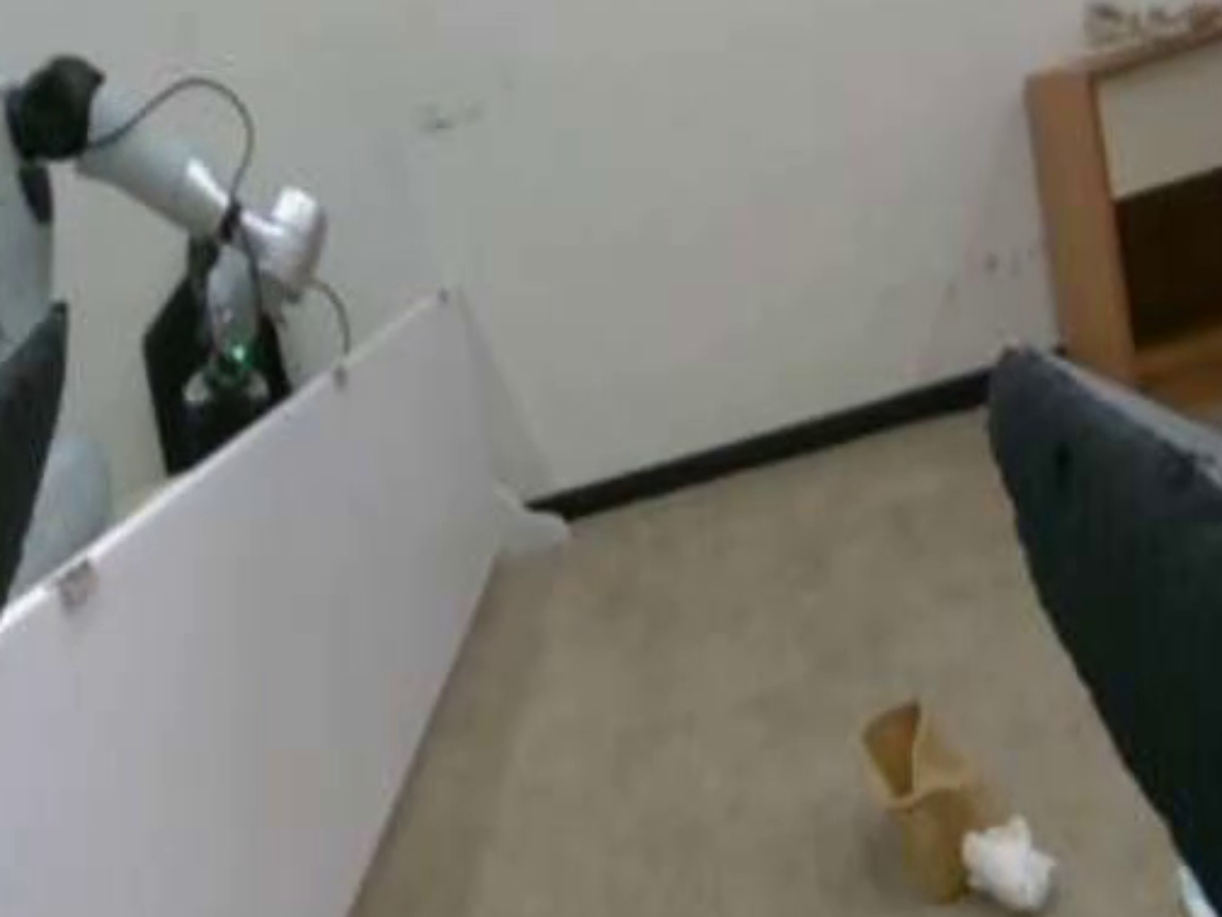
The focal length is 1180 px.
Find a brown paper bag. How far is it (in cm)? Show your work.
Pixel: (934, 796)
Edges: (902, 704), (967, 881)
Size in the image = sqrt((967 - 902)^2 + (881 - 704)^2) = 189 px
Real size ≈ 15.9 cm
Distance from the camera = focal length * real size / size in the image = 1180 * 15.9 / 189 = 99.3 cm
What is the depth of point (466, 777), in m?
1.48
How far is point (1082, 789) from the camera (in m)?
1.08
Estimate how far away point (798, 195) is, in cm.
219.3
